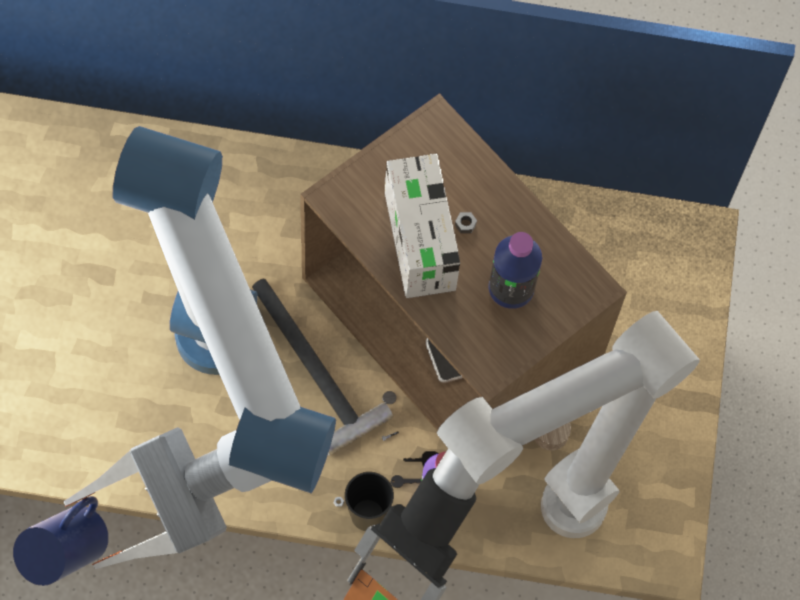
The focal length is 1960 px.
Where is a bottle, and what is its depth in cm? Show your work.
Position in the image: (515, 271)
Edge pixels: (492, 265), (538, 275)
Span in the image = sqrt((538 - 492)^2 + (275 - 265)^2) = 47 px
Actual span: about 6.1 cm
Depth = focal length * actual span / span in the image = 1960 * 6.1 / 47 = 254.4 cm
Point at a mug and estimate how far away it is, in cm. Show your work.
Position in the image: (61, 544)
Edge pixels: (17, 567), (104, 522)
Span in the image = sqrt((104 - 17)^2 + (567 - 522)^2) = 98 px
Actual span: about 12.5 cm
Depth = focal length * actual span / span in the image = 1960 * 12.5 / 98 = 250.0 cm
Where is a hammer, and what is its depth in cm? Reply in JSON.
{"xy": [321, 374], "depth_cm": 287.9}
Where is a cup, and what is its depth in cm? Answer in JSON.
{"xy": [368, 499], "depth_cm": 282.6}
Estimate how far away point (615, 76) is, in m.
2.929
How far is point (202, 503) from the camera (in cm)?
235.2
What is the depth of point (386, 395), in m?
2.895
